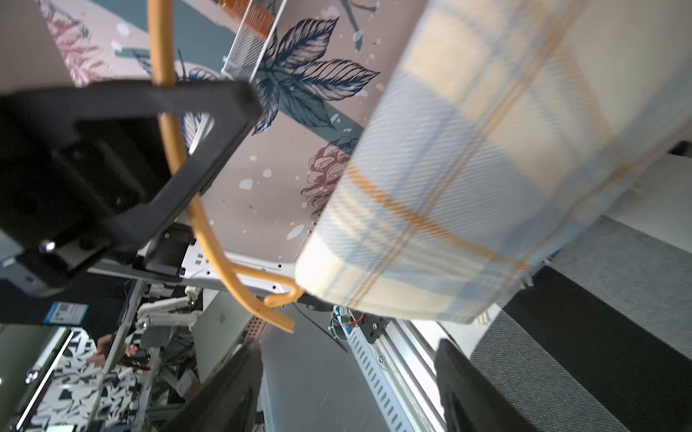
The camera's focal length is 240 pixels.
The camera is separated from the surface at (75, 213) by 10.6 cm.
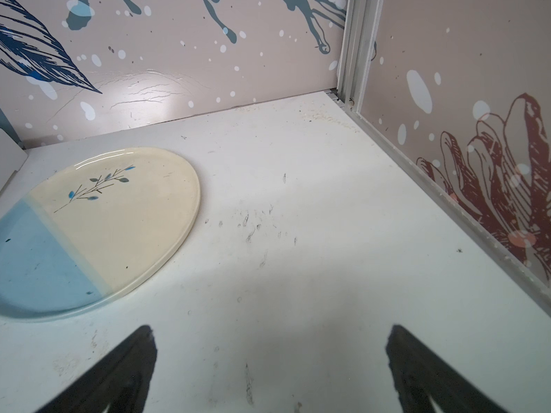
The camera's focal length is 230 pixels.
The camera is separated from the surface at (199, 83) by 41.7 cm.
